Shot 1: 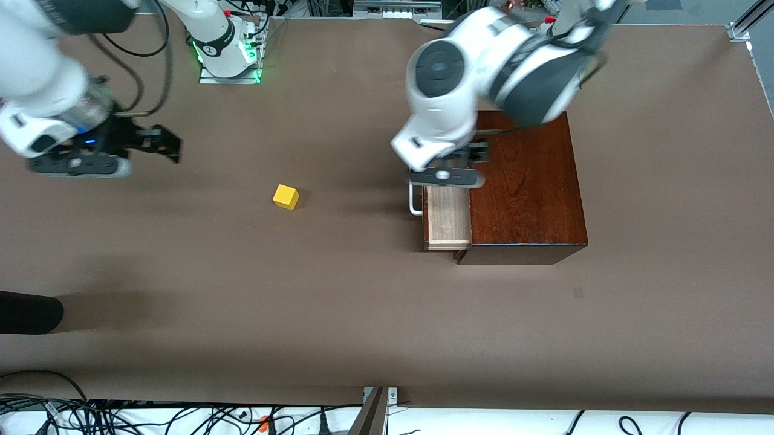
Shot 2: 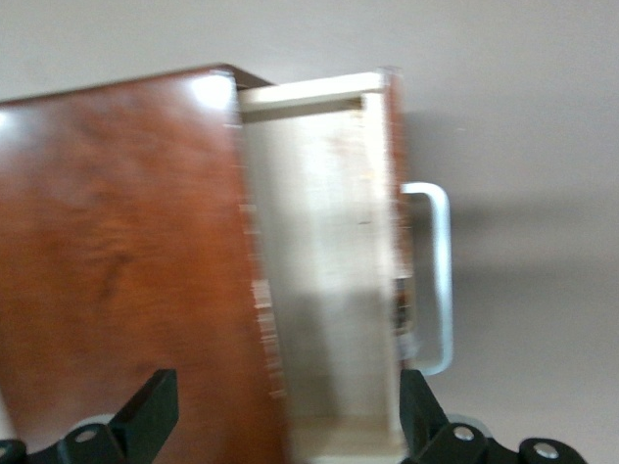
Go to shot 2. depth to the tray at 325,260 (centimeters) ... 33.8
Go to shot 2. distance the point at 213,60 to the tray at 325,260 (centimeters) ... 27.1
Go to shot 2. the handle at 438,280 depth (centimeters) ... 45.2
